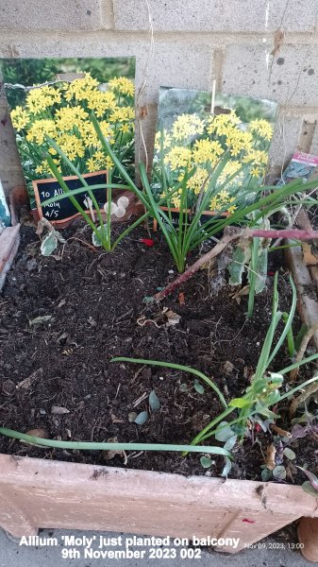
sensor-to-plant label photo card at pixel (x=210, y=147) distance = 0.65m
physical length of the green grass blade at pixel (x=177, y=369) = 0.10m
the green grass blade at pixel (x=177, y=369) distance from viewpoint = 0.57m
